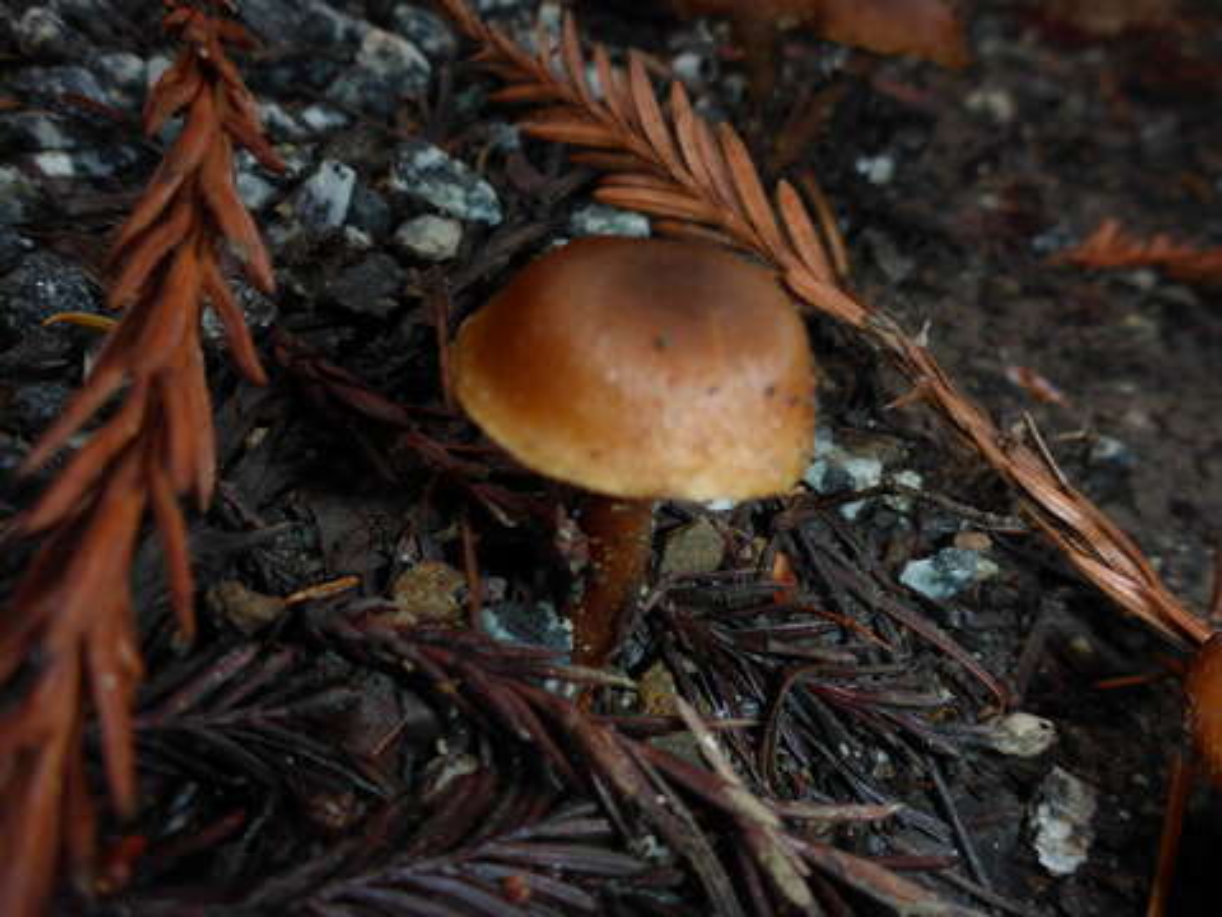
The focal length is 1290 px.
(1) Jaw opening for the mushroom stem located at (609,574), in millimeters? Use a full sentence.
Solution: The estimated width of the mushroom stem located at (609,574) is 5 millimeters.
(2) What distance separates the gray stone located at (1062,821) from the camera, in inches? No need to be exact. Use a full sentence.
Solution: The gray stone located at (1062,821) sits 5 inches from the camera.
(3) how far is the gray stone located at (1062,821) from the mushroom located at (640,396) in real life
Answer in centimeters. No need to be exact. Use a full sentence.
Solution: Measured in 3D, the distance from the mushroom located at (640,396) to the gray stone located at (1062,821) is 6 centimeters.
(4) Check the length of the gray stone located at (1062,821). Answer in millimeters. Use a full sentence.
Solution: Based on the photo, the length of the gray stone located at (1062,821) is estimated at 10 millimeters.
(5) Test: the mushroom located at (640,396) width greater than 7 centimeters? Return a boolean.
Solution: False
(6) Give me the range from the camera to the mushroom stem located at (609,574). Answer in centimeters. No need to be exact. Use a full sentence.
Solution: The z-distance from the camera to the mushroom stem located at (609,574) is 12 centimeters.
